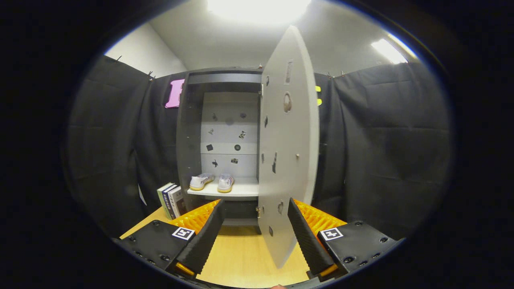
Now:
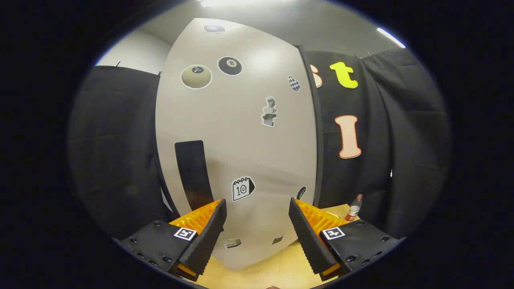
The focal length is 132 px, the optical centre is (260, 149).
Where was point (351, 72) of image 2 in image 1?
[319, 90]
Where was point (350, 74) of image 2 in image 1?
[317, 92]
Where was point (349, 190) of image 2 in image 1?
hidden
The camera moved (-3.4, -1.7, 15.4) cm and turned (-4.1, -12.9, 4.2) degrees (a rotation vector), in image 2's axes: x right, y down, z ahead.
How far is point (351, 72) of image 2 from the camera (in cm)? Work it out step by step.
In image 1: (319, 90)
Lens distortion: too large to triangulate
Estimated depth ~ 76.7 cm
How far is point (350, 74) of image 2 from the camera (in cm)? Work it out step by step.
In image 1: (317, 92)
Lens distortion: too large to triangulate
Estimated depth ~ 78.0 cm
